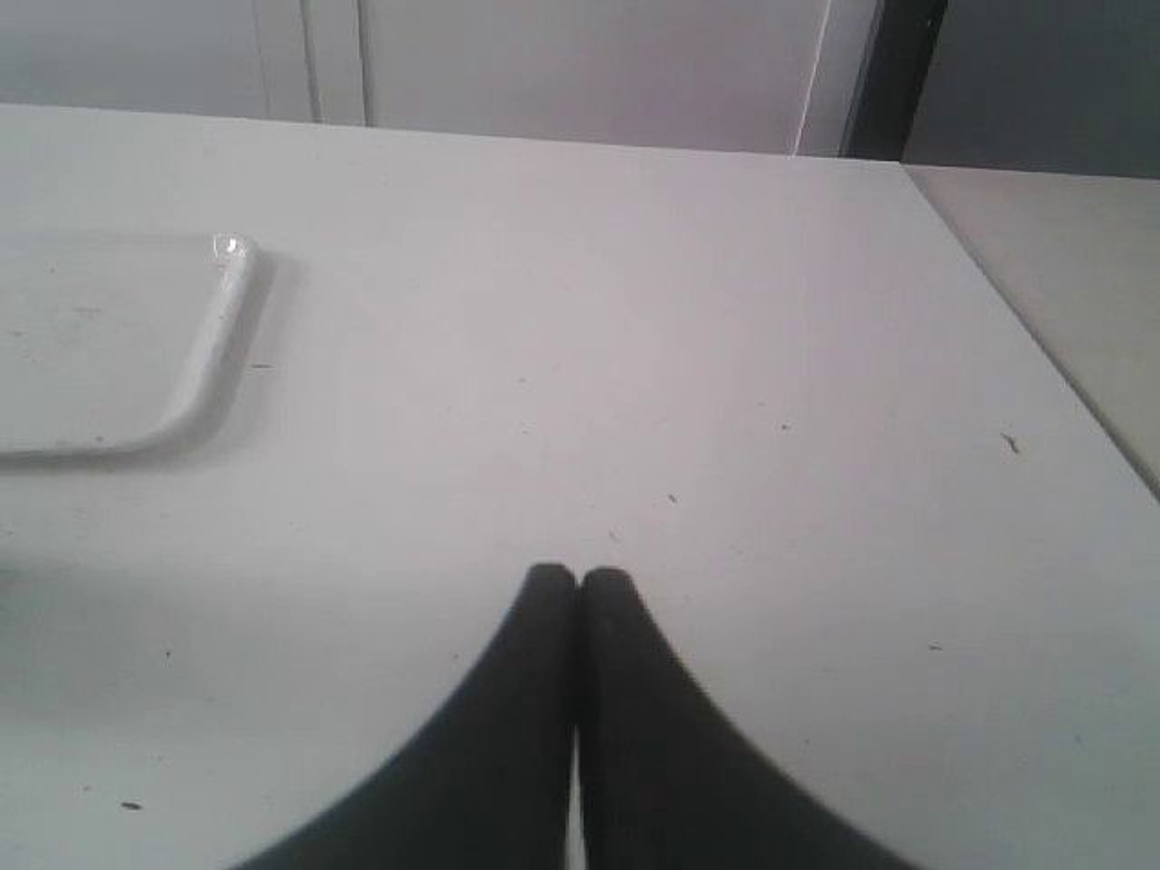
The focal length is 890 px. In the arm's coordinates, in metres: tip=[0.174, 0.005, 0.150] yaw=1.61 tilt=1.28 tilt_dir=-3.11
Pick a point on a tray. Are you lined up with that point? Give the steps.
Tray: at (209, 354)
Spot straight below the gripper: below the picture
Offset right in the picture ~ -0.168 m
Offset up in the picture ~ 0.278 m
Picture right, in the arm's axes = (cos(yaw), sin(yaw)) = (cos(1.61), sin(1.61)) = (-0.039, 0.999)
Picture up, in the arm's axes = (-sin(yaw), cos(yaw)) = (-0.999, -0.039)
Move = offset right * picture right + offset up * picture up = -0.168 * (-0.039, 0.999) + 0.278 * (-0.999, -0.039) = (-0.271, -0.179) m
Goal = tip + move = (0.174, 0.005) + (-0.271, -0.179) = (-0.097, -0.174) m
Distance to move = sqrt((-0.271)**2 + (-0.179)**2) = 0.325 m
Lined up (within 0.02 m)? 0.325 >= 0.02, so no
